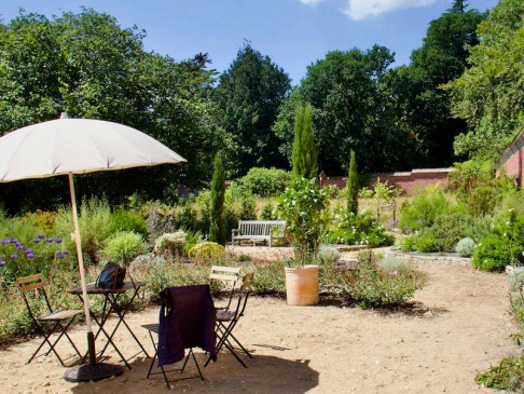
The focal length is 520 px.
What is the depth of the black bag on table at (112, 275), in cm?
469.1
